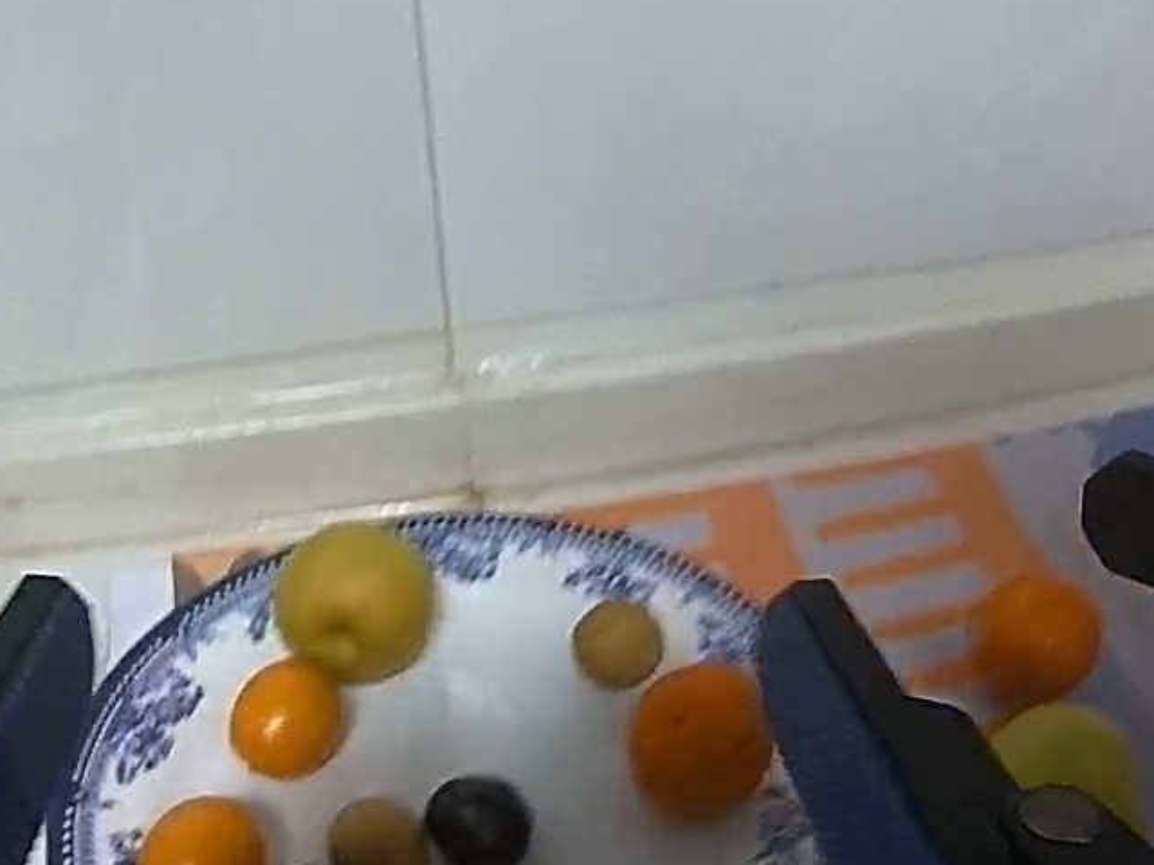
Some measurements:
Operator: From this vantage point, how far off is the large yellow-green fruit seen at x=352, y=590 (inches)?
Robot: Around 12.0 inches.
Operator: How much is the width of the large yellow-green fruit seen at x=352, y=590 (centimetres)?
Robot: Somewhere near 4.5 centimetres.
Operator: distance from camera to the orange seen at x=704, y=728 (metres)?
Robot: 0.259 metres from the camera.
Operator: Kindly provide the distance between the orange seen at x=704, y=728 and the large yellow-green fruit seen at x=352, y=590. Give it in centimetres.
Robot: Estimated: 10.5 centimetres.
